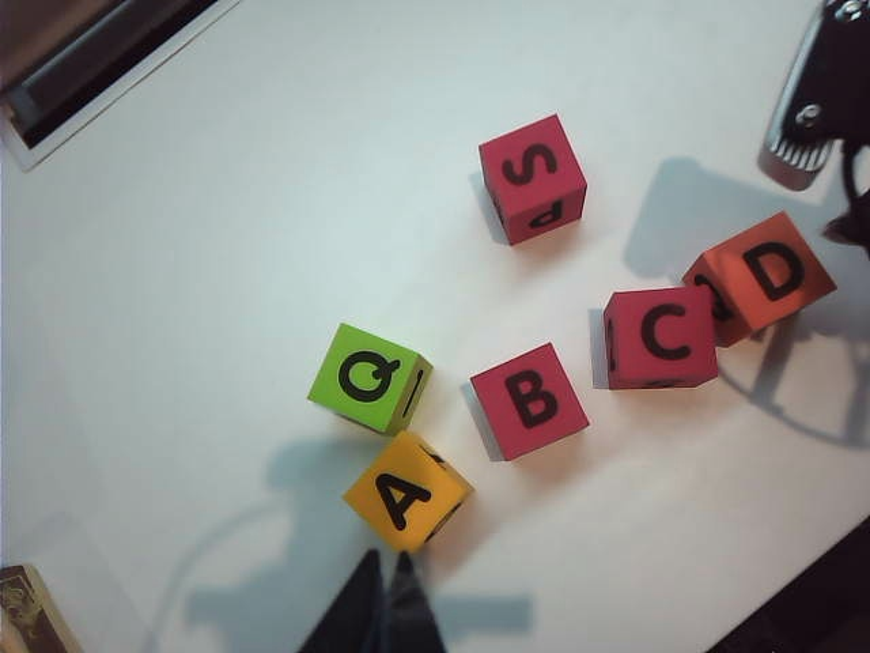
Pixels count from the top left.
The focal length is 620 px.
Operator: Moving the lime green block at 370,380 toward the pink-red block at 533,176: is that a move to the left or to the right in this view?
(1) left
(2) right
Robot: 2
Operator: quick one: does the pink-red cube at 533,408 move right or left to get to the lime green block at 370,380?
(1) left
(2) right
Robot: 1
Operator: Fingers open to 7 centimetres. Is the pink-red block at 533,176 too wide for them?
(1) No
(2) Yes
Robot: 1
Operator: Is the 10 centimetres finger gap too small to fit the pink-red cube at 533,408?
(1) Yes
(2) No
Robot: 2
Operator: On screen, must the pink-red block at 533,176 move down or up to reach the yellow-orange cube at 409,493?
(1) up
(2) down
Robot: 2
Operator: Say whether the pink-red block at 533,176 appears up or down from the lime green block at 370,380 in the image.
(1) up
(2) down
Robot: 1
